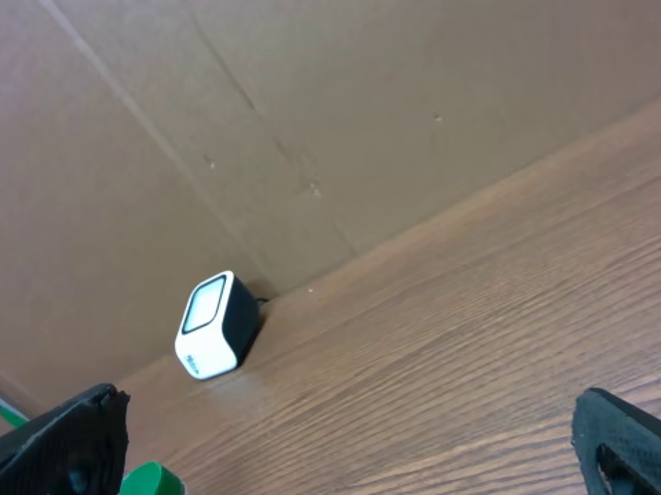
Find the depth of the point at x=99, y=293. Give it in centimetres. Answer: 78.6
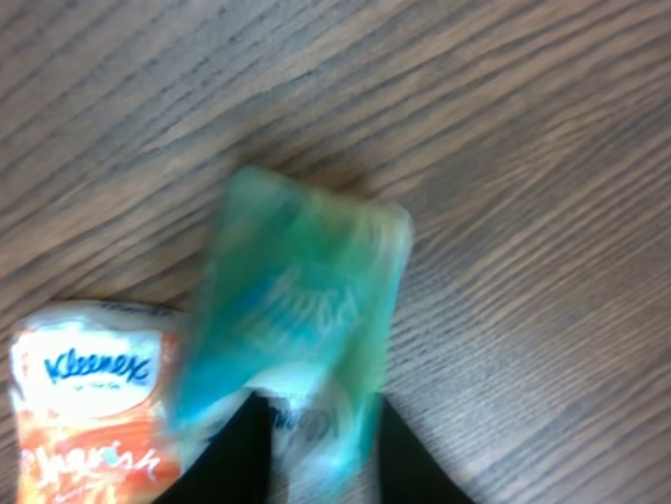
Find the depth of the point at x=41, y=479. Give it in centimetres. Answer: 12.9
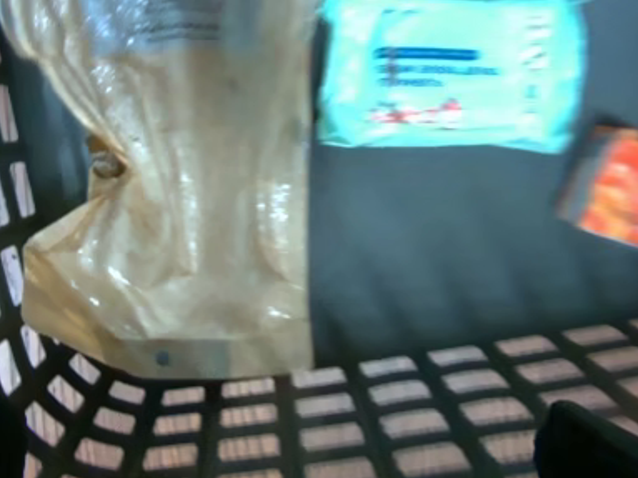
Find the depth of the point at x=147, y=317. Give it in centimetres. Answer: 24.0
